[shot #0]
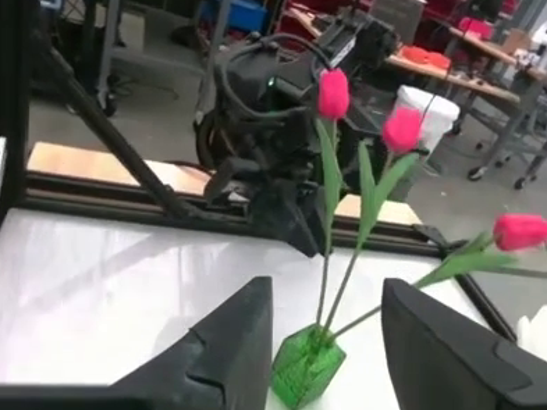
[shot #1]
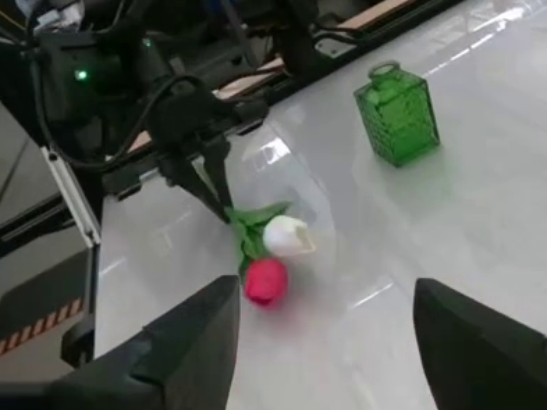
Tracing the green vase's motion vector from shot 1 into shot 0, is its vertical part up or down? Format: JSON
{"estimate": "down"}

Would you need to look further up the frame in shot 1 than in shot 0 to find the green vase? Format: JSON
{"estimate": "yes"}

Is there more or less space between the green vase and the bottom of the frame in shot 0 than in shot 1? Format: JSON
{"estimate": "less"}

